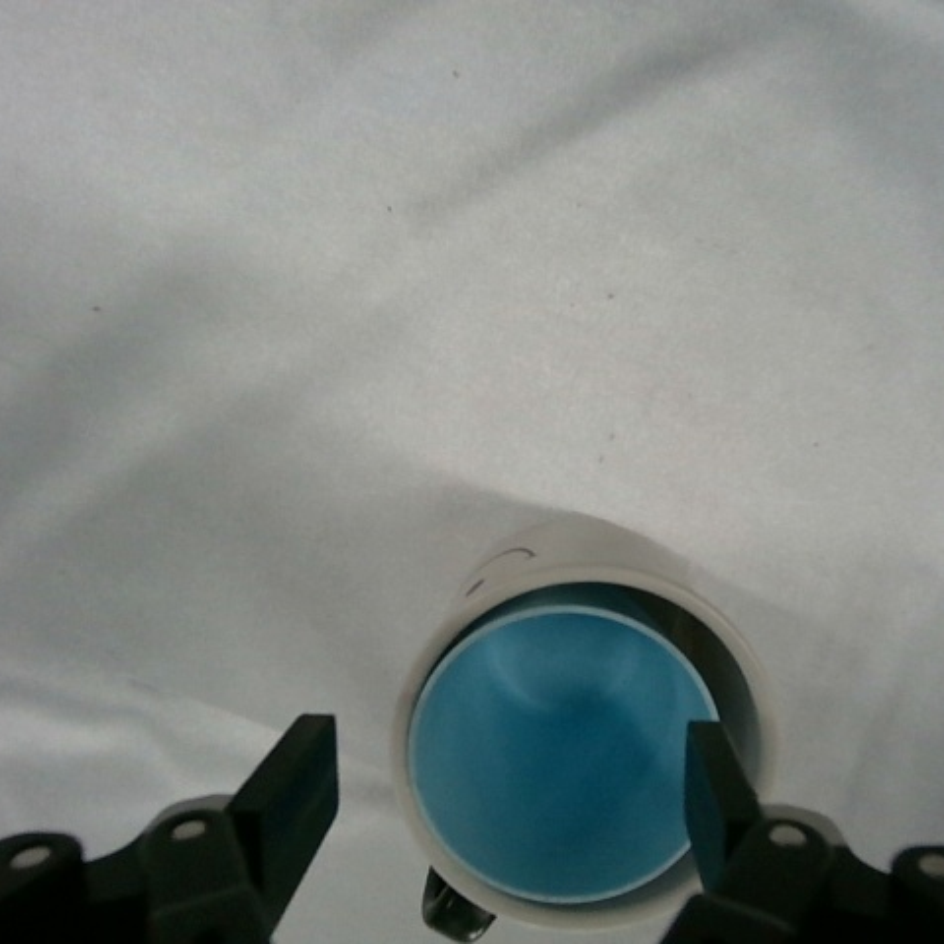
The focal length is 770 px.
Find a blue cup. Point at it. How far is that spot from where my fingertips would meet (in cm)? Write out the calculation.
Where the fingertips would meet: pixel (510, 768), depth ≈ 16.4 cm
Blue cup: pixel (559, 707), depth ≈ 24.9 cm
Ahead = object depth - fingertip depth = 24.9 - 16.4 = 8.5 cm
Right of the fingertips ≈ 1.1 cm
Down from the fingertips ≈ 1.2 cm
Straight-line distance = sqrt(ahead^2 + right^2 + down^2) = sqrt(8.5^2 + 1.1^2 + 1.2^2) = 8.7 cm
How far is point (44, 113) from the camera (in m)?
0.24
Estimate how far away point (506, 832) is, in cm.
19.8
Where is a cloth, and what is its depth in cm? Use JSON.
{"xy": [313, 294], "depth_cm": 24.7}
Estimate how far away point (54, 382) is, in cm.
24.9
